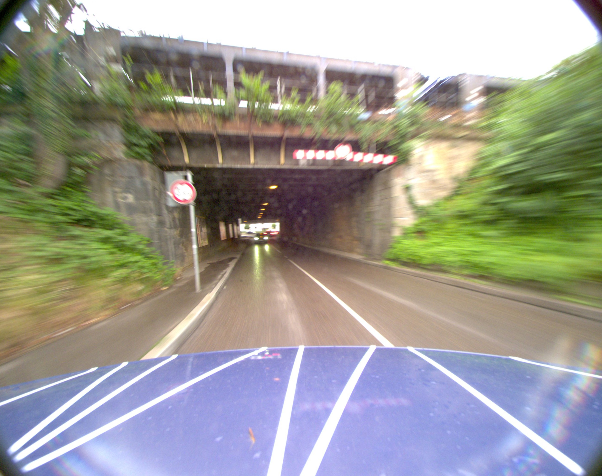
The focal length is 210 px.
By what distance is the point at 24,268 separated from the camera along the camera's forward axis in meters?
3.85

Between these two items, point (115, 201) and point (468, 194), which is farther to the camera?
point (468, 194)

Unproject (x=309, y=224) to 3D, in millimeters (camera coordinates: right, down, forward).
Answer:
(720, -1652, 22420)

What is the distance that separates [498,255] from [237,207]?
22.4m

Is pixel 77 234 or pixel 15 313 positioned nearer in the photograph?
pixel 15 313

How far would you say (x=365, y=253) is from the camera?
11.0m

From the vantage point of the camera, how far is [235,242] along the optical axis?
104 feet

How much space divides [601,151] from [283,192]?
41.8 ft

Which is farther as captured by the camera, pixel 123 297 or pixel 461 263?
pixel 461 263

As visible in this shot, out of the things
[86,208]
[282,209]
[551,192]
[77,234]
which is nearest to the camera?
[551,192]

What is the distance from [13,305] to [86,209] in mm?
4304

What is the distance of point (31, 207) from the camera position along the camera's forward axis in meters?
4.86

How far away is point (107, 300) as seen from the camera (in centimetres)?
460

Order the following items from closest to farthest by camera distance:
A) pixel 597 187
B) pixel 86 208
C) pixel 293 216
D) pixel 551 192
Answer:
pixel 597 187 → pixel 551 192 → pixel 86 208 → pixel 293 216

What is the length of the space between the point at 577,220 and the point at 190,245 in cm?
1271

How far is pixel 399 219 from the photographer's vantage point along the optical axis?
28.6ft

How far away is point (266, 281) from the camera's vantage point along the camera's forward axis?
778 centimetres

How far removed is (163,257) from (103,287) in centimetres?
265

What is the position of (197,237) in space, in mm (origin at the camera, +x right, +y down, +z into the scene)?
(-5799, -182, 11762)

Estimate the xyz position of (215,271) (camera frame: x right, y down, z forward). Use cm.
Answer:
(-389, 141, 949)

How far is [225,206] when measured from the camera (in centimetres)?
2229

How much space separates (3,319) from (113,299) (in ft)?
5.70

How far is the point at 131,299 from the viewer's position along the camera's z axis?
16.5 ft
